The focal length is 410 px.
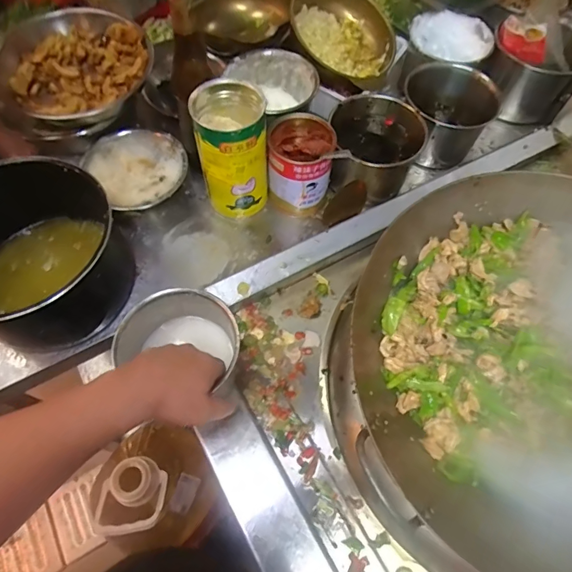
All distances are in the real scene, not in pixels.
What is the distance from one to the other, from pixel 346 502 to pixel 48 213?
2.082 feet

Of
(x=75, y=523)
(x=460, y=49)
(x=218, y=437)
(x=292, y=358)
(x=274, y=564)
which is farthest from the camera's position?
(x=75, y=523)

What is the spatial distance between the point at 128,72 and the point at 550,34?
25.85 inches

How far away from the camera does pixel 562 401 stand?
479mm

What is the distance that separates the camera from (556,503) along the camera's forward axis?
45.0 centimetres

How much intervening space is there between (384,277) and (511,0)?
678mm

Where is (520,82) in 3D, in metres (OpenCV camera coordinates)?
(0.411, -0.357, 0.717)

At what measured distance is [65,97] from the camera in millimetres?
649

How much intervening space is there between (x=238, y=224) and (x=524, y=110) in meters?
0.565

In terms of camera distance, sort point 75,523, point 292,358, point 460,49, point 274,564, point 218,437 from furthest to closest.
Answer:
1. point 75,523
2. point 460,49
3. point 292,358
4. point 218,437
5. point 274,564

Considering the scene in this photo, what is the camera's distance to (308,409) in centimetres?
57.3

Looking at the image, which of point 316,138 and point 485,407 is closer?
point 485,407

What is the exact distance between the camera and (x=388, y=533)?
1.669 feet

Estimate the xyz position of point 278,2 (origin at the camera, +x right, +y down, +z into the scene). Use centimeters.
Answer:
(-1.4, -54.9, 79.3)

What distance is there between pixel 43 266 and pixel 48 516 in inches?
37.72

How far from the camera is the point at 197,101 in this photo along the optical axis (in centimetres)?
54.4

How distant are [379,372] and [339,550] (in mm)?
225

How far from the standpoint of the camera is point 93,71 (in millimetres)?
686

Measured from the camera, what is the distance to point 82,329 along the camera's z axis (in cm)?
65.0

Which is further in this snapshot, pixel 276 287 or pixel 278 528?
pixel 276 287

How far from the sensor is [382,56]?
758 mm

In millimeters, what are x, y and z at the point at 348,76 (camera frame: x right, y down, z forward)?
(108, -364, 710)

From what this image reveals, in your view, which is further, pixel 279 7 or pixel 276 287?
pixel 279 7
